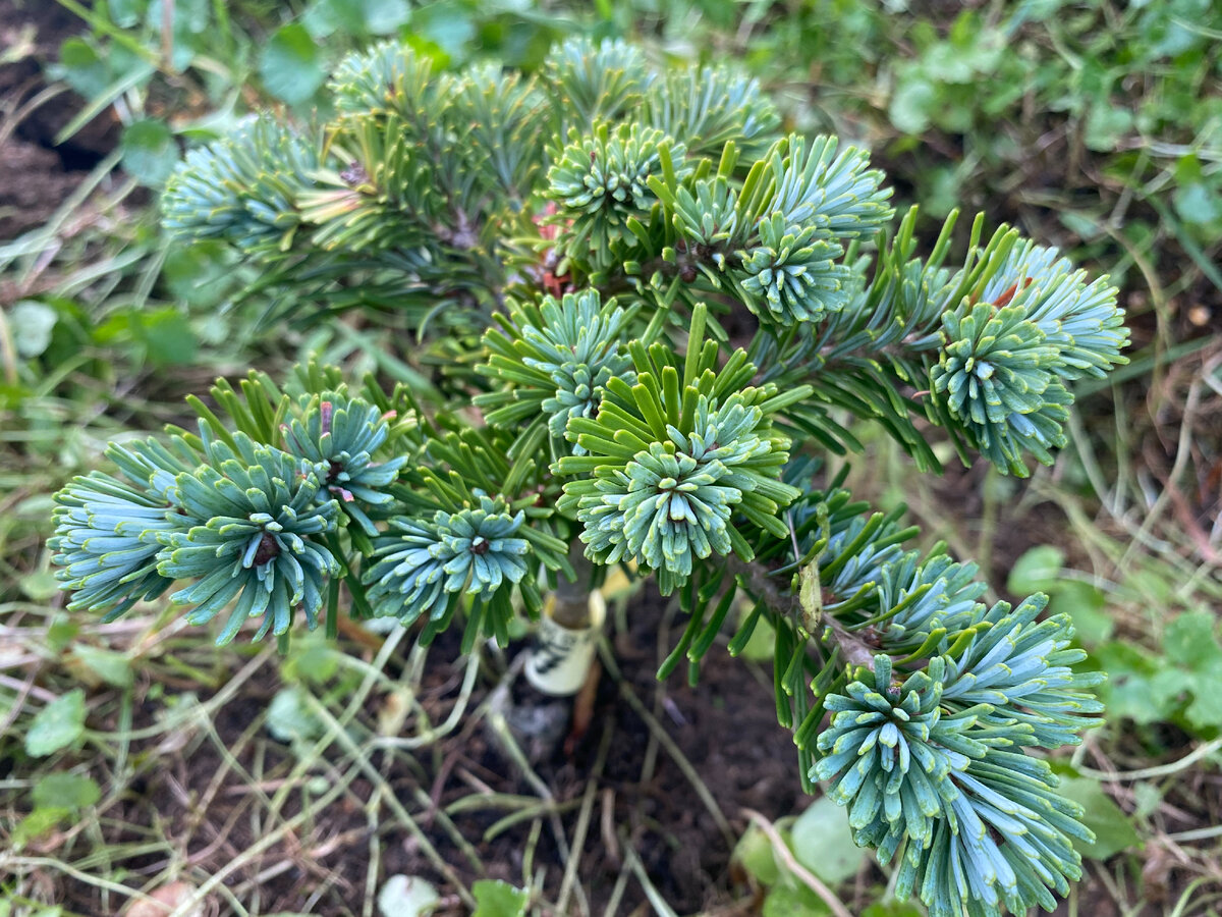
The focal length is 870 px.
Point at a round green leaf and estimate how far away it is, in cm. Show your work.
Position in the image: (826, 842)
Edge pixels: (811, 803), (843, 880)
Span in pixels = √((843 - 811)² + (880 - 803)²) = 83 px
Actual span ≈ 2.0 cm
Depth = focal length · actual span / span in pixels = 870 · 2.0 / 83 = 21.0 cm
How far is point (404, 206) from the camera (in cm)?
16.9
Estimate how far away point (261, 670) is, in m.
0.260
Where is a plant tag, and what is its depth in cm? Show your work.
Position in the image: (564, 652)
Edge pixels: (540, 691), (601, 594)
Span in pixels = √((601 - 540)² + (691 - 594)²) = 115 px
Actual span ≈ 2.9 cm
Depth = focal length · actual span / span in pixels = 870 · 2.9 / 115 = 21.9 cm
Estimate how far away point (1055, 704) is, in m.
0.129
